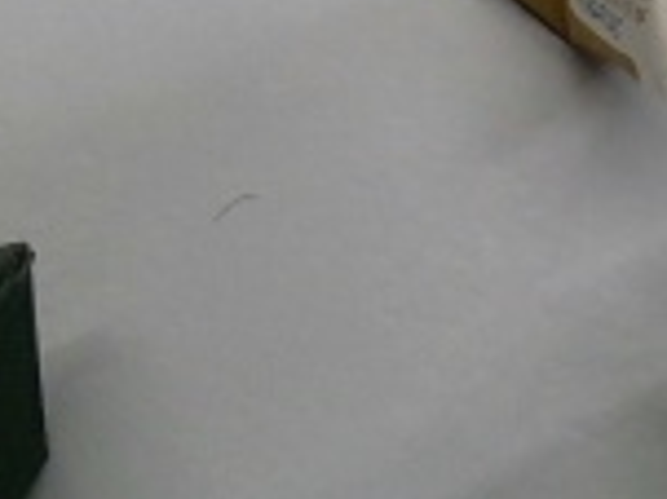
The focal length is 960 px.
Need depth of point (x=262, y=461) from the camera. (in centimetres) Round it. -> 11 centimetres.
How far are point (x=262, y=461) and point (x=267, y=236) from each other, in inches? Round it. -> 1 inch.
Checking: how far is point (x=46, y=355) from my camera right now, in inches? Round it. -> 4 inches.
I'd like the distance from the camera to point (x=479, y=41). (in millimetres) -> 137 millimetres.
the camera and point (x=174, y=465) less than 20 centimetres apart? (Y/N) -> Y.
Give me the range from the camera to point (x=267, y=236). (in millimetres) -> 122 millimetres.
